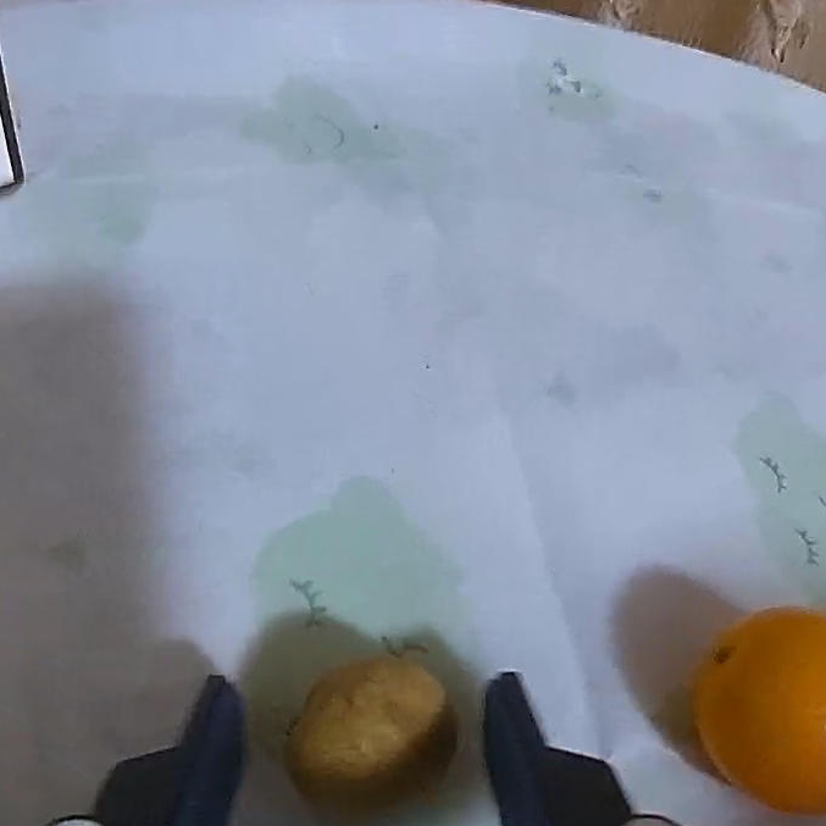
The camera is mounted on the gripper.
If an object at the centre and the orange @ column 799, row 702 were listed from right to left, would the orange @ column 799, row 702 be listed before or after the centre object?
Before
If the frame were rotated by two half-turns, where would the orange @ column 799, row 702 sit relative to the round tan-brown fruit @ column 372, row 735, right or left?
Right
